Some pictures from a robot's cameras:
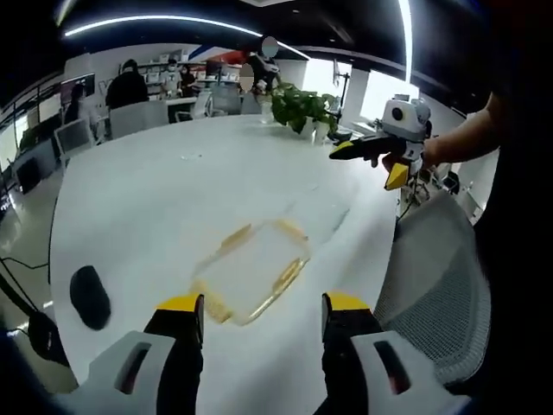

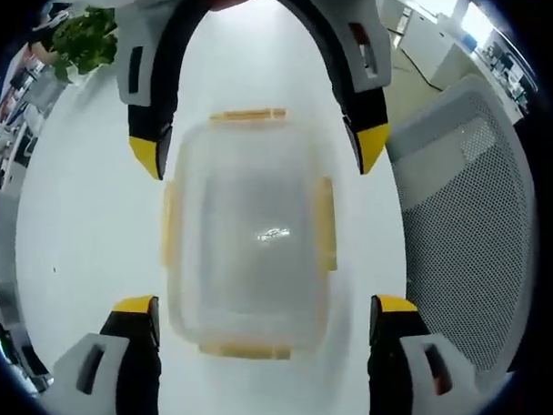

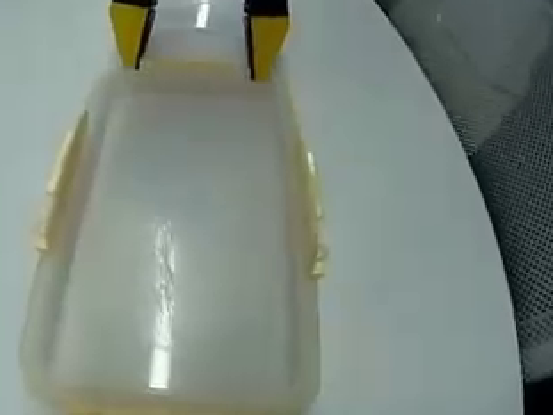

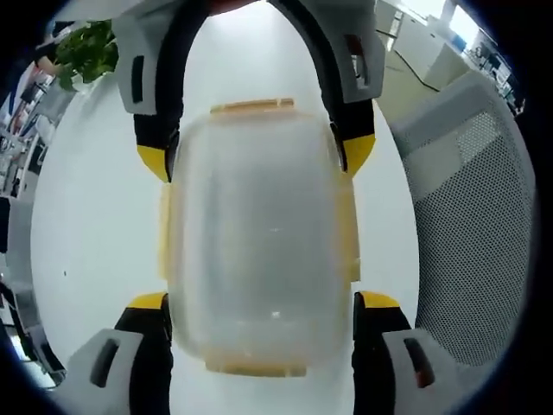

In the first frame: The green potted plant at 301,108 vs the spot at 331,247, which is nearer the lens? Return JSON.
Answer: {"value": "spot at 331,247"}
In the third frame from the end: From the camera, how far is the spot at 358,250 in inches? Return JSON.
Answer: {"value_in": 7.3}
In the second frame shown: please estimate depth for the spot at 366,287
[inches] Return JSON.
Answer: {"value_in": 6.9}
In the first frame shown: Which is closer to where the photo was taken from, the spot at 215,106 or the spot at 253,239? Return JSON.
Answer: {"value": "spot at 253,239"}
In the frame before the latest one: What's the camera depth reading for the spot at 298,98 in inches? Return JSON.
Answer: {"value_in": 8.7}
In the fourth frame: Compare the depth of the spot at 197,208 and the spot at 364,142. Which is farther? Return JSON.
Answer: {"value": "spot at 197,208"}
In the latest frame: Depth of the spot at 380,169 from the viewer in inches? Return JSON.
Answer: {"value_in": 6.9}
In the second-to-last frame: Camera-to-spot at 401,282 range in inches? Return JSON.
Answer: {"value_in": 6.5}
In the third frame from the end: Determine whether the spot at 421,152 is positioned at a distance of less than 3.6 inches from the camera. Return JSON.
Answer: {"value": false}
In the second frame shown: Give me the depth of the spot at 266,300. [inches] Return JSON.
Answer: {"value_in": 6.8}
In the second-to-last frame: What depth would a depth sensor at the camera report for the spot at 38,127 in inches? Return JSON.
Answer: {"value_in": 6.5}
